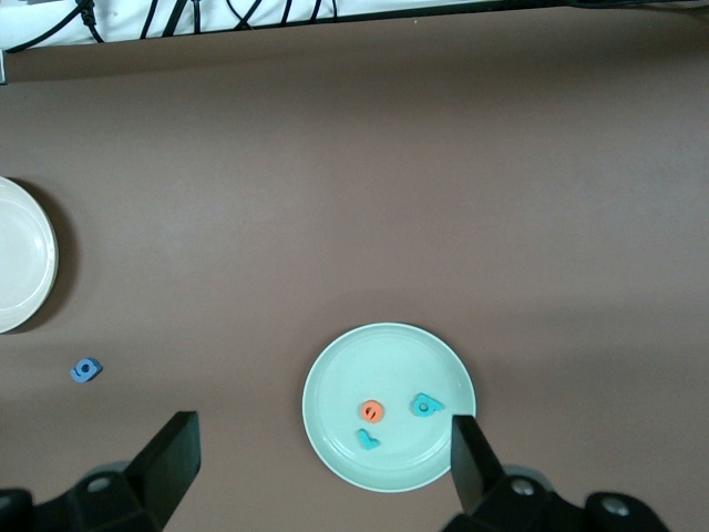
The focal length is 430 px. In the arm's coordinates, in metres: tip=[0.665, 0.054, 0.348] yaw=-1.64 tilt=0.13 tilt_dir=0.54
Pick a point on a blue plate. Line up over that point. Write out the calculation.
Blue plate: pixel (392, 365)
Where the gripper would land: (368, 315)
Gap right in the image ≈ 0.028 m
Gap up in the image ≈ -0.058 m
Image right, in the arm's axes = (cos(yaw), sin(yaw)) = (cos(-1.64), sin(-1.64)) = (-0.069, -0.998)
Image up, in the arm's axes = (-sin(yaw), cos(yaw)) = (0.998, -0.069)
Move = gap right × image right + gap up × image up = 0.028 × (-0.069, -0.998) + (-0.058) × (0.998, -0.069) = (-0.060, -0.024) m
Target = tip + move = (0.665, 0.054) + (-0.060, -0.024) = (0.605, 0.030) m
Length of the move = √((-0.060)² + (-0.024)²) = 0.065 m
Lined up before moving (within 0.02 m)? 0.065 ≥ 0.02, so no
